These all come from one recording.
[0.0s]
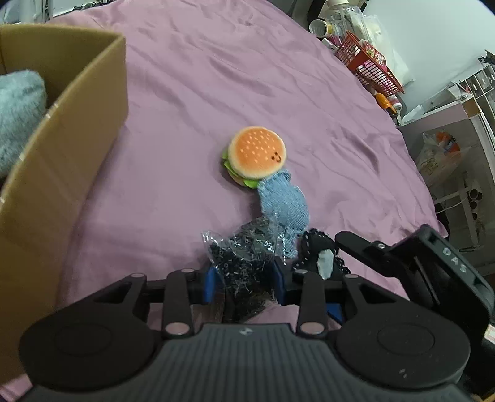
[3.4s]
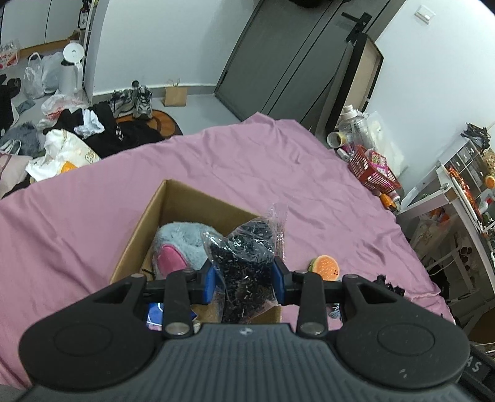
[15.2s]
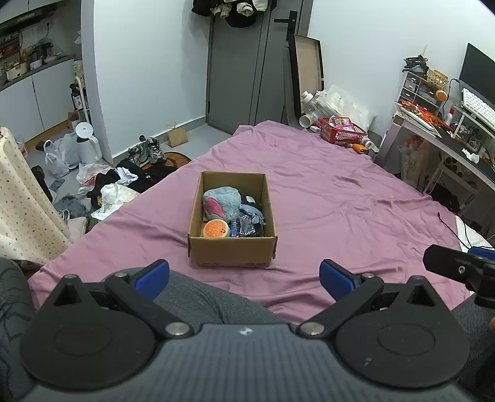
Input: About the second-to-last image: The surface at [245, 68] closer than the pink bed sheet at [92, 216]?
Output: no
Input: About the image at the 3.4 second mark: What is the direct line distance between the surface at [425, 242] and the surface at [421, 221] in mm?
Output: 95 millimeters
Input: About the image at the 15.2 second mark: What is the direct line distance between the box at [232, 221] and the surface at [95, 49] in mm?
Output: 1218 millimeters
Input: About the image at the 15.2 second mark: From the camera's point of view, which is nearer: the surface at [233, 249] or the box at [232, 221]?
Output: the surface at [233, 249]
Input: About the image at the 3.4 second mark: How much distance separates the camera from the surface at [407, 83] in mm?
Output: 745 millimeters
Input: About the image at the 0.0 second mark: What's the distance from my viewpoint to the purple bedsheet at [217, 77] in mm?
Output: 228 millimeters
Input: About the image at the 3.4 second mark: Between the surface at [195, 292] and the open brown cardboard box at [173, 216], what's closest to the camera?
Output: the surface at [195, 292]
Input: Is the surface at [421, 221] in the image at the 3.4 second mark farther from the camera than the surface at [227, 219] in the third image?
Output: yes
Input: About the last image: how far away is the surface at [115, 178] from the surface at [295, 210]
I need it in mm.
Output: 880 millimeters
